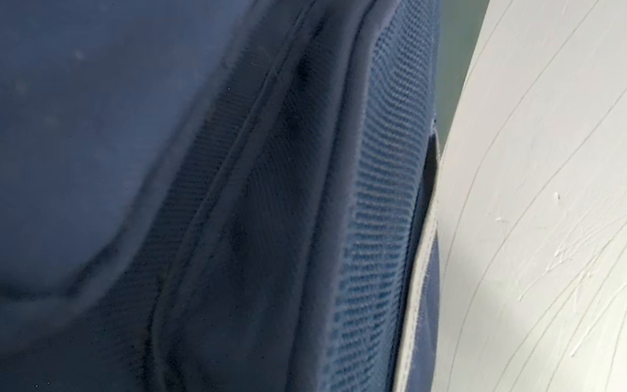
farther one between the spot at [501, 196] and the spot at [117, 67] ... spot at [501, 196]
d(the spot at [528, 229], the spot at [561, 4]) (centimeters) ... 29.9
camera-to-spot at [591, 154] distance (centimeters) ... 67.2
